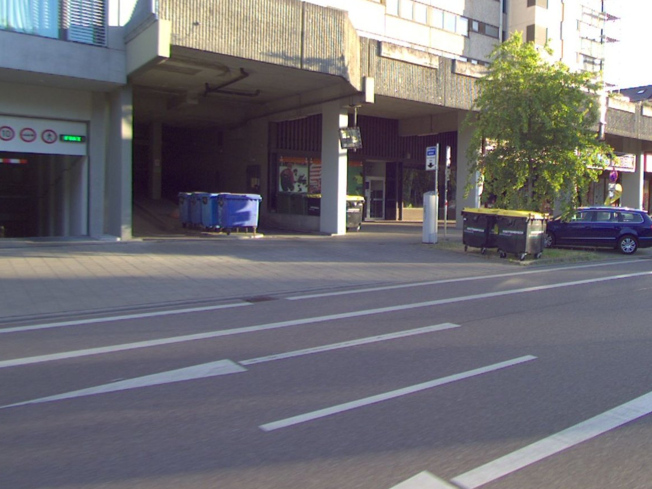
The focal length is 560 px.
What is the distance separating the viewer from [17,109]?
16701 millimetres

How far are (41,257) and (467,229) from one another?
35.6 ft

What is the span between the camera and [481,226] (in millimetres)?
15771

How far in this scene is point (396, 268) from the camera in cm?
1298

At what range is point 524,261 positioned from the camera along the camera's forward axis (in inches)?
569

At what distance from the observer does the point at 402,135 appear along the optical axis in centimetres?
2856

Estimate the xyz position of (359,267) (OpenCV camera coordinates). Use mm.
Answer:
(812, 502, 13090)

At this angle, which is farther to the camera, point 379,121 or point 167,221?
point 379,121

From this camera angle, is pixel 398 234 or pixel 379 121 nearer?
pixel 398 234

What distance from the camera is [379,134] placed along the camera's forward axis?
27880 millimetres

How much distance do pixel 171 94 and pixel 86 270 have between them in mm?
13739

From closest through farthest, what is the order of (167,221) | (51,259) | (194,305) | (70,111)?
(194,305) → (51,259) → (70,111) → (167,221)

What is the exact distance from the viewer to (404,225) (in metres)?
24.3

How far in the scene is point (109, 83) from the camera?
16.2 meters

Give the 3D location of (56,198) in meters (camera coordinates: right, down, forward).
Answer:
(-10.61, -1.84, 23.91)

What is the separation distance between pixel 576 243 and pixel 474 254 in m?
6.13

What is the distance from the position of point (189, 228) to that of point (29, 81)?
682cm

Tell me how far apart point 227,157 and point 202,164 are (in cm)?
353

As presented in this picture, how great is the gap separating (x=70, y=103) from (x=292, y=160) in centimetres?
1004

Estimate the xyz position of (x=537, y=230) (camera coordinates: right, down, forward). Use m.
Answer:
(5.78, -0.35, 14.77)

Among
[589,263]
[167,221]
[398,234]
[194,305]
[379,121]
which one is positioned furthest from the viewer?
[379,121]

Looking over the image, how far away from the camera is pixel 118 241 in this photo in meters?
16.3

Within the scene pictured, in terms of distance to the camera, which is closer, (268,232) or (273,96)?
(268,232)
